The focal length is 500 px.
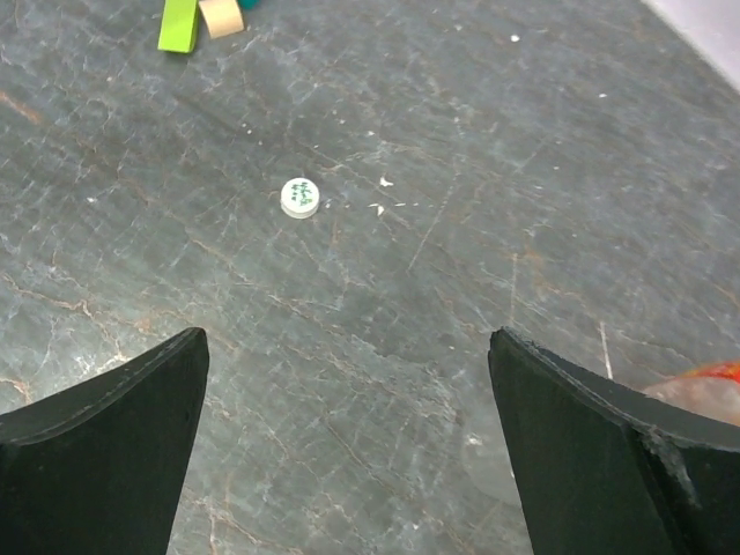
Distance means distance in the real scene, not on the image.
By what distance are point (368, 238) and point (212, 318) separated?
133mm

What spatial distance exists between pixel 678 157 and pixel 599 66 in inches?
4.43

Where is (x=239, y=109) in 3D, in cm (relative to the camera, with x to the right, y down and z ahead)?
(-10.7, -13.9, 40.8)

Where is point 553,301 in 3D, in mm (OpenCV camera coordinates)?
(147, 19, 407)

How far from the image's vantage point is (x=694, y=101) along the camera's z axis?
0.487 metres

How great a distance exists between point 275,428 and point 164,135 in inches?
9.57

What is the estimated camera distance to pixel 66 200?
36.5 centimetres

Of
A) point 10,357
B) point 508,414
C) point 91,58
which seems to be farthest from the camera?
point 91,58

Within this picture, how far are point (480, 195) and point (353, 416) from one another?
0.208m

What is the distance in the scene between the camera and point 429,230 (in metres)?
0.406

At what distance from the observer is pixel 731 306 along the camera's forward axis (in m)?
0.432

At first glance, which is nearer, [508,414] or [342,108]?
[508,414]

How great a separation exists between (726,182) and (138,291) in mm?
518

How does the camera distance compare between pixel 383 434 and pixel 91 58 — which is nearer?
pixel 383 434

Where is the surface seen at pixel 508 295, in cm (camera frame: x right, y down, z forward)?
(11.0, 1.4, 40.2)

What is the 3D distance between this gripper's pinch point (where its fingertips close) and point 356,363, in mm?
223

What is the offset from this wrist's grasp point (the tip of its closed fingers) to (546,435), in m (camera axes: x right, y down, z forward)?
(0.044, 0.016, -0.043)

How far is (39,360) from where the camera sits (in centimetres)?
33.3

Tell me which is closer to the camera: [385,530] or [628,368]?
[385,530]

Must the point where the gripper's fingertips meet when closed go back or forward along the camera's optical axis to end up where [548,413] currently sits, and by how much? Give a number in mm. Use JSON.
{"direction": "back", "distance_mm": 44}

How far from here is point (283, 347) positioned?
0.362 metres

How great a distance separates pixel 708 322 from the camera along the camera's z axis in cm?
42.5

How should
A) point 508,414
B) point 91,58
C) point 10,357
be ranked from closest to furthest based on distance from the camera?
point 508,414 < point 10,357 < point 91,58

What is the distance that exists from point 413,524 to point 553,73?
0.406m

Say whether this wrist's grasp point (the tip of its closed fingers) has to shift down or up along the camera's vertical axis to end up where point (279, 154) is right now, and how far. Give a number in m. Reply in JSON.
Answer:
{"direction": "up", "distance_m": 0.117}

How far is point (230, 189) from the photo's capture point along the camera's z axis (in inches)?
15.28

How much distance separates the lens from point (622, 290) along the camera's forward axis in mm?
419
